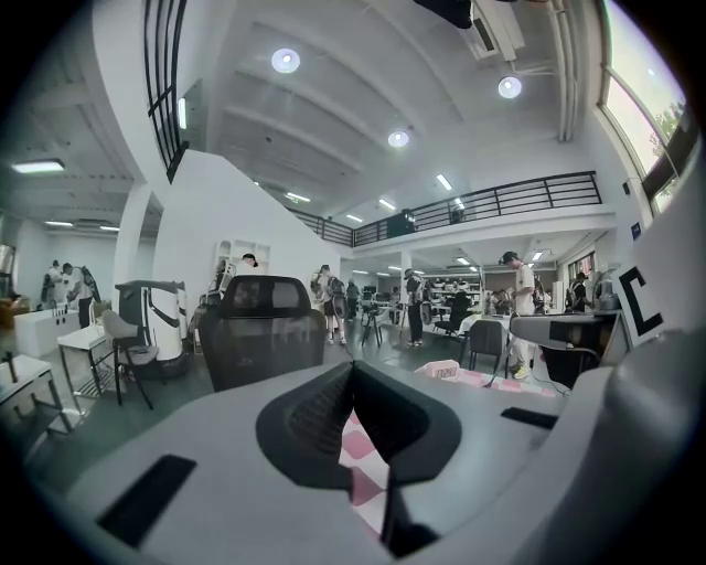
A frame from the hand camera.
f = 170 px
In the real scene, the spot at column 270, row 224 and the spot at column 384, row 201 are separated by 6.67 m, point to point.
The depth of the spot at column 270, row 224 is 3.36 m.
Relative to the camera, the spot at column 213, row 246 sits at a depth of 2.63 m.
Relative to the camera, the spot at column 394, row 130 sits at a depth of 4.59 m.
